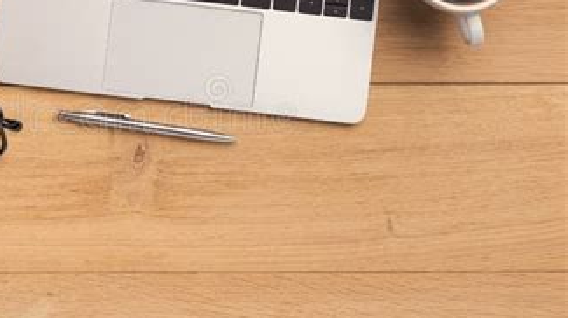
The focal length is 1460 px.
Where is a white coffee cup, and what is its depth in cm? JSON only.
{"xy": [476, 4], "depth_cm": 104.7}
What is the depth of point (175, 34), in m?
1.089
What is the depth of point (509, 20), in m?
1.099
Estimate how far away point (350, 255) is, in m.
1.089
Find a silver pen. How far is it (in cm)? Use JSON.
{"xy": [142, 126], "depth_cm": 108.4}
